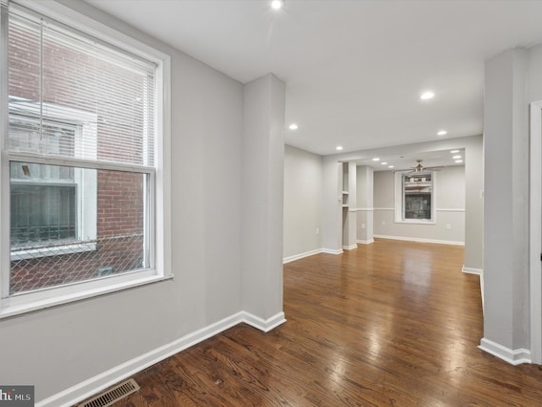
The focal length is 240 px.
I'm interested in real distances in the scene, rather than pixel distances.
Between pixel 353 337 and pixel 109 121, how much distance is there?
2.79 metres

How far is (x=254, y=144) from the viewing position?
2.58 meters

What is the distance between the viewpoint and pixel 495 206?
2.05m

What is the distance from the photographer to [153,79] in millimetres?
2025

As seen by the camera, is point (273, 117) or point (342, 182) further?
point (342, 182)

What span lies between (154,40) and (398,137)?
4.32m

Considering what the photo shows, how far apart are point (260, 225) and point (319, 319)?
1.25 metres

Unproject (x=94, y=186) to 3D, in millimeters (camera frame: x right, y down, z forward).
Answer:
(-1272, -120, 1766)

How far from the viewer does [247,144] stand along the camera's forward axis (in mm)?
2637

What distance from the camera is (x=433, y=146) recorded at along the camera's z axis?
481cm

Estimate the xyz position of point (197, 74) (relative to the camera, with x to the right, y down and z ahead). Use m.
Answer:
(-0.69, -1.20, 2.27)

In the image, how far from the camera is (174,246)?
210cm

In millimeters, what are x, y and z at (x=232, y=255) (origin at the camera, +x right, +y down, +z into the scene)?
(-412, 559, 2597)

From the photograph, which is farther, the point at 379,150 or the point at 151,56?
the point at 379,150

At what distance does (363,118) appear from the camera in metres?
3.73

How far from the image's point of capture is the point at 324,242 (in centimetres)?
639

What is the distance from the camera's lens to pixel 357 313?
2.82 m

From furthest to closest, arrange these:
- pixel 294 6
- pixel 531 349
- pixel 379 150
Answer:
pixel 379 150 > pixel 531 349 > pixel 294 6

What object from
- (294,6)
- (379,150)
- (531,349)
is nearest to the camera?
(294,6)

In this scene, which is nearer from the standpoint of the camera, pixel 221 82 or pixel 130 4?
pixel 130 4

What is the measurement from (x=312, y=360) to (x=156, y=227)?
1.70 meters

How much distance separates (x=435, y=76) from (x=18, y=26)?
11.0 ft

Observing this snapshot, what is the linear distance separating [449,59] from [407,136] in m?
2.58
